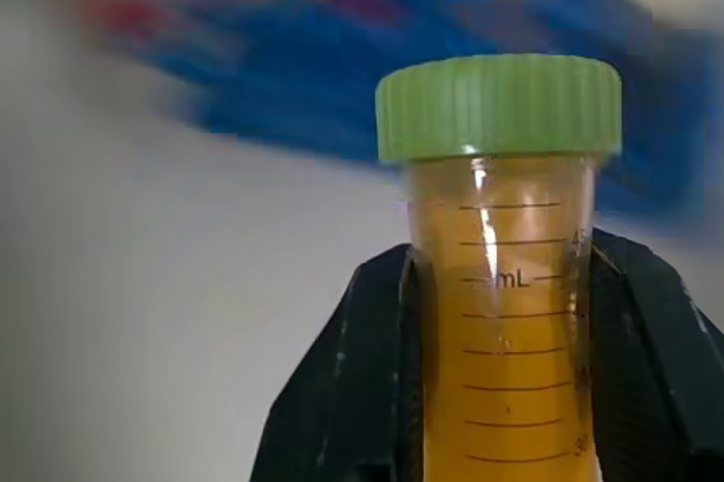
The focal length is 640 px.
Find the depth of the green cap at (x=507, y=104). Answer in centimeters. Somewhere near 8.1 cm.
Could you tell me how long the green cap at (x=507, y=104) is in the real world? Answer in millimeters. 34 mm or so.
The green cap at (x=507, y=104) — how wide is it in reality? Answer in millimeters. Approximately 12 mm.
